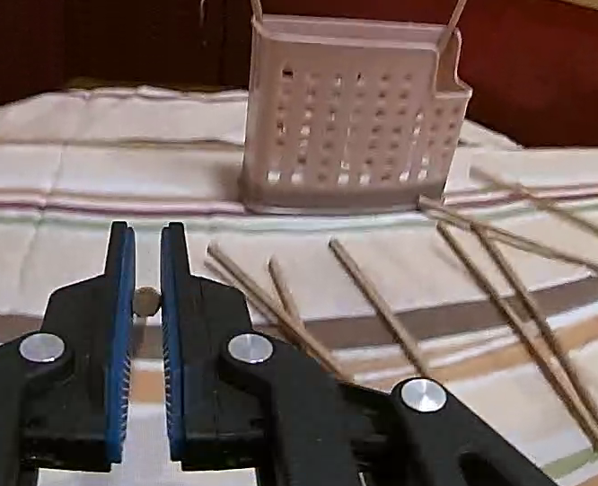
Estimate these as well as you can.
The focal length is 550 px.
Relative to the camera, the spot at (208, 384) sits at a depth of 7 cm.
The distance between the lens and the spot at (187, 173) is 48 cm.
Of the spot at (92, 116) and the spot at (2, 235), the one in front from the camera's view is the spot at (2, 235).
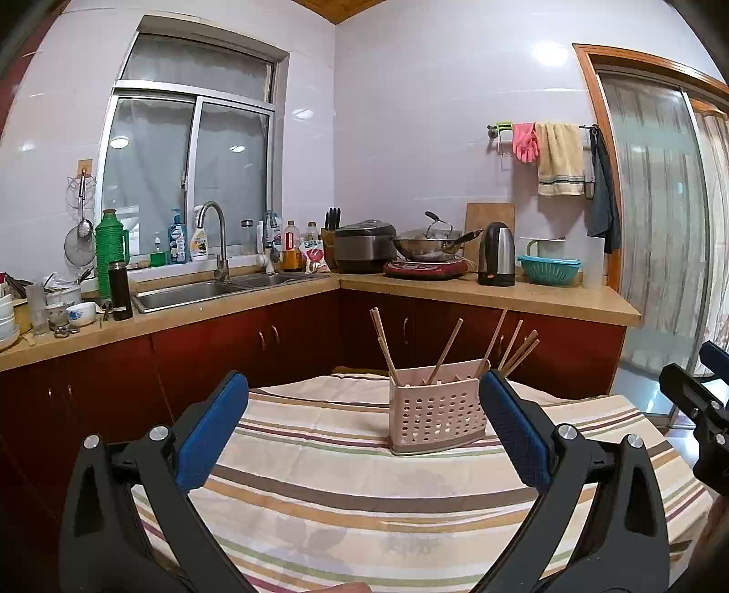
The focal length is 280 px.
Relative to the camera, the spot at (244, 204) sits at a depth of 154 cm.
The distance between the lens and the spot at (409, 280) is 108 cm.
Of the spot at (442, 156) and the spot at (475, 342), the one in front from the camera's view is the spot at (475, 342).
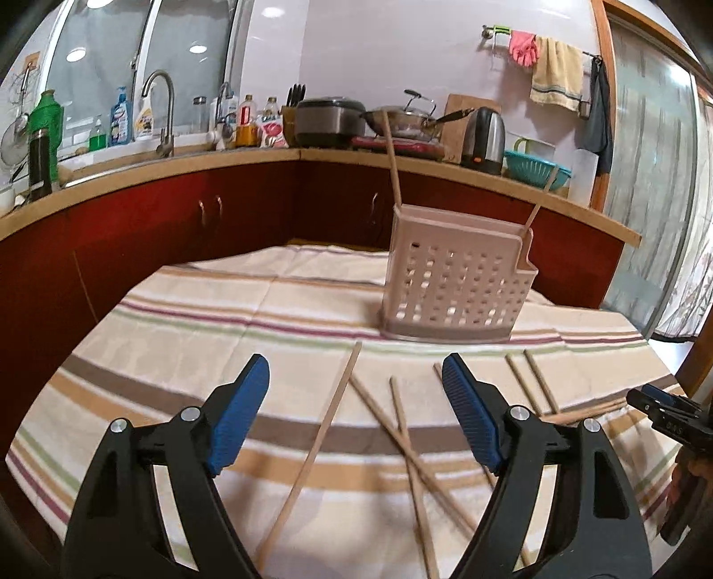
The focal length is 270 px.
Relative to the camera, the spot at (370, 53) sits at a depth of 107 cm.
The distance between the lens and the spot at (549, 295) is 64 cm.
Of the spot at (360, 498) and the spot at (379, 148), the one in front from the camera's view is the spot at (360, 498).
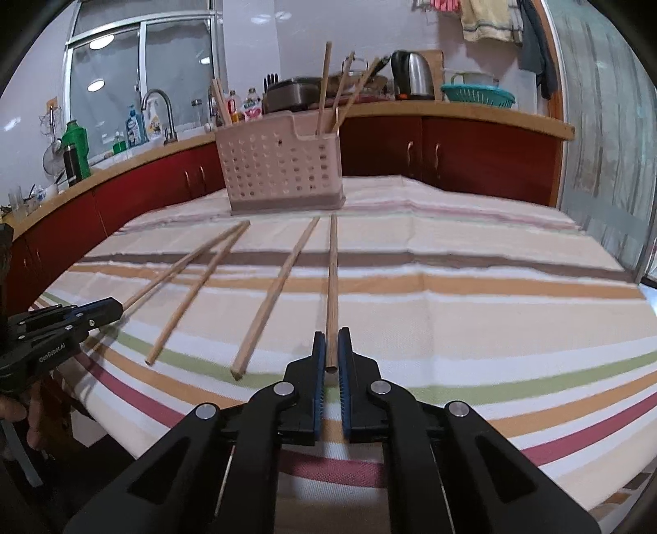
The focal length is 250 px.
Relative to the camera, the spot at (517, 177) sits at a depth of 45 cm.
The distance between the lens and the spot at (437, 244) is 23 cm.
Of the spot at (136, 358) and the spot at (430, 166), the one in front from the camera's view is the spot at (136, 358).
